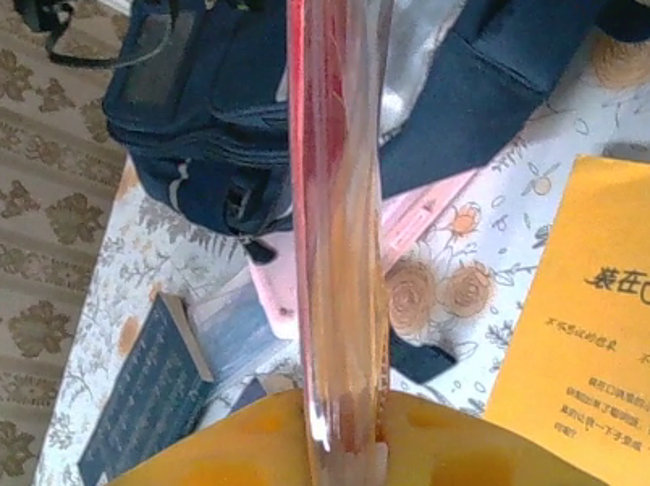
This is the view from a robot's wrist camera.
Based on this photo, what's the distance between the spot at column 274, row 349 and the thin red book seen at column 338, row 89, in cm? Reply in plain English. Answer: The thin red book seen at column 338, row 89 lies at a distance from the spot at column 274, row 349 of about 37.5 cm.
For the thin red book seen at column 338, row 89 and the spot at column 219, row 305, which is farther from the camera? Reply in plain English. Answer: Of the thin red book seen at column 338, row 89 and the spot at column 219, row 305, the more distant from the viewpoint is the spot at column 219, row 305.
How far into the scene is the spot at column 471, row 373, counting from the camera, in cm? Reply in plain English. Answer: The spot at column 471, row 373 sits 31.0 cm from the camera.
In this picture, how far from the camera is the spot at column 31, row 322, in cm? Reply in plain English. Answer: The spot at column 31, row 322 appears at a camera distance of 77.5 cm.
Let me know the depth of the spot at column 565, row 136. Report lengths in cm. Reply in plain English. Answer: From where the picture was taken, the spot at column 565, row 136 is about 30.5 cm away.
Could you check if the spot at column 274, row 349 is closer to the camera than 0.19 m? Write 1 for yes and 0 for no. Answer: 0
